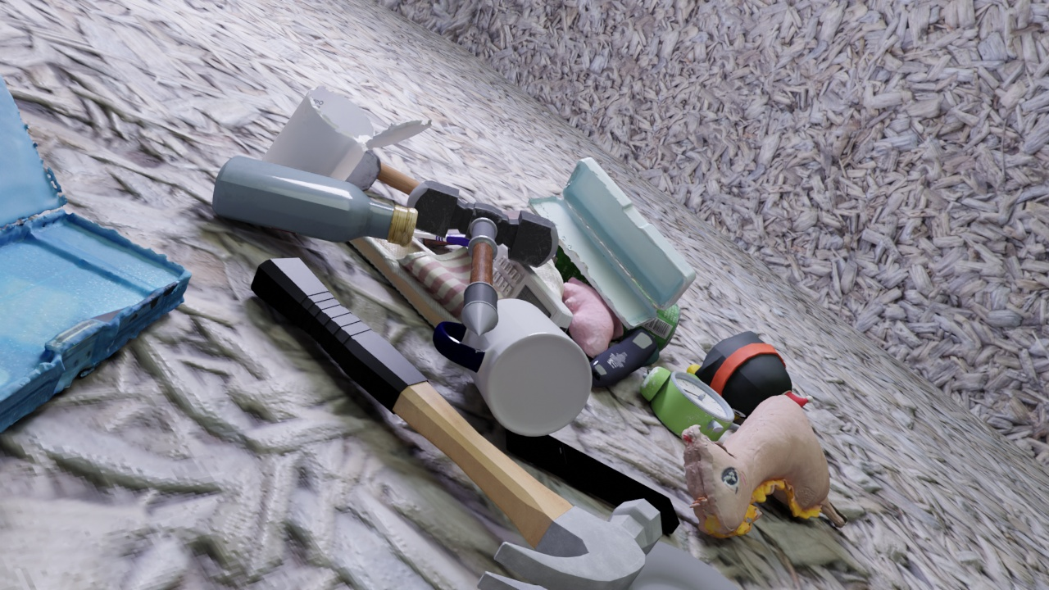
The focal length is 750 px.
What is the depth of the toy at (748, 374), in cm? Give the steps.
Endpoints: (739, 333), (802, 406)
Real size ≈ 11.5 cm
Apparent size = √((802 − 739)² + (406 − 333)²) = 96 px
Distance from the camera = focal length × real size / apparent size = 750 × 11.5 / 96 = 89.8 cm
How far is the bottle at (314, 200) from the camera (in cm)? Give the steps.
Endpoints: (215, 183), (414, 232)
Real size ≈ 17.5 cm
Apparent size = √((414 − 215)² + (232 − 183)²) = 205 px
Distance from the camera = focal length × real size / apparent size = 750 × 17.5 / 205 = 64.0 cm
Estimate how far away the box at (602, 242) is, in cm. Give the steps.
Endpoints: (570, 176), (676, 303)
Real size ≈ 19.0 cm
Apparent size = √((676 − 570)² + (303 − 176)²) = 165 px
Distance from the camera = focal length × real size / apparent size = 750 × 19.0 / 165 = 86.4 cm
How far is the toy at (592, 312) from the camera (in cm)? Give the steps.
Endpoints: (563, 285), (609, 343)
Real size ≈ 8.4 cm
Apparent size = √((609 − 563)² + (343 − 285)²) = 74 px
Distance from the camera = focal length × real size / apparent size = 750 × 8.4 / 74 = 85.1 cm
